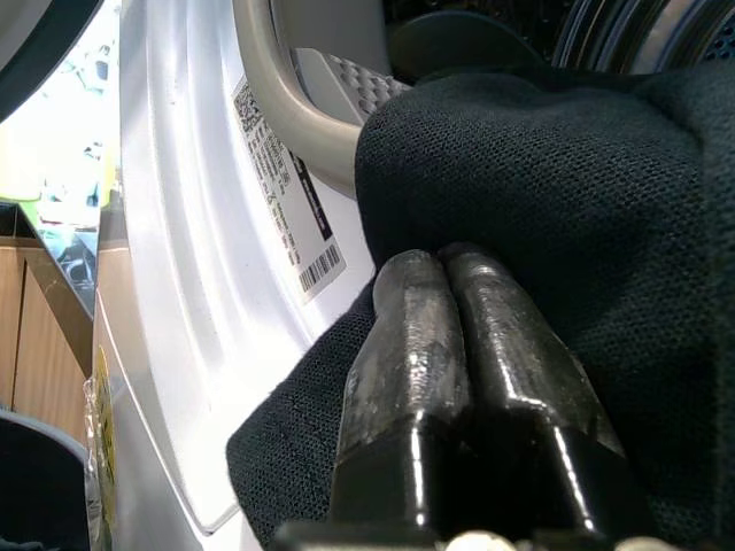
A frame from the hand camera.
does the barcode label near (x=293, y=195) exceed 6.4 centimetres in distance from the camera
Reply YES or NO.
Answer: YES
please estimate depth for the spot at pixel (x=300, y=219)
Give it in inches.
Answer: approx. 6 inches
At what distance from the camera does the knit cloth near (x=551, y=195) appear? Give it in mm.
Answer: approx. 77 millimetres
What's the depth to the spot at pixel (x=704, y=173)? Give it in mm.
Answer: approx. 65 millimetres
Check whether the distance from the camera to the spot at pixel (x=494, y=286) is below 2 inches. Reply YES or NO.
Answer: NO
